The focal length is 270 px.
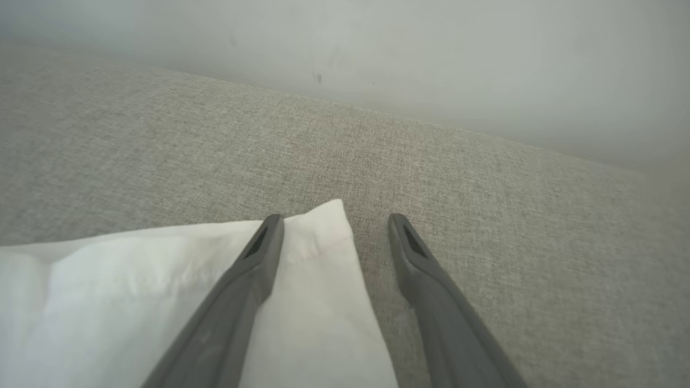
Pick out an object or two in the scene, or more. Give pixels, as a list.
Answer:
- white sleeve [131, 282]

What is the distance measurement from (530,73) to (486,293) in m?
0.197

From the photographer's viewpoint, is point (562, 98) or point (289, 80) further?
point (289, 80)

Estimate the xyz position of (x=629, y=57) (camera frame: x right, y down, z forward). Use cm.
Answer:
(19.8, -9.5, 17.5)

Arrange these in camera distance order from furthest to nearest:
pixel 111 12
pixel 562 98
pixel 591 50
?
1. pixel 111 12
2. pixel 562 98
3. pixel 591 50

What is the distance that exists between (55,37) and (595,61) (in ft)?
1.824

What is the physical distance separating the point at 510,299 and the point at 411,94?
0.206 m

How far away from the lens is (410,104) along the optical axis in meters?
0.261

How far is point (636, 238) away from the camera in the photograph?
0.367 ft

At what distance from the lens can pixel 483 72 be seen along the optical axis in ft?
0.706

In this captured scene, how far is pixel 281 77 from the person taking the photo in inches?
10.77

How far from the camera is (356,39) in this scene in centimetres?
22.0

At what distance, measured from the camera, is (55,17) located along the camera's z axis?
27.4 centimetres

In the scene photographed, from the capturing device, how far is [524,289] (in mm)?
94

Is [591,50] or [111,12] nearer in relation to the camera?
[591,50]

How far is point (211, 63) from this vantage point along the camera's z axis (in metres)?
0.281

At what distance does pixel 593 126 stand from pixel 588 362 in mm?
230

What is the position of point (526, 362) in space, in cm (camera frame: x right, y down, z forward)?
(5.6, 5.2, 8.1)
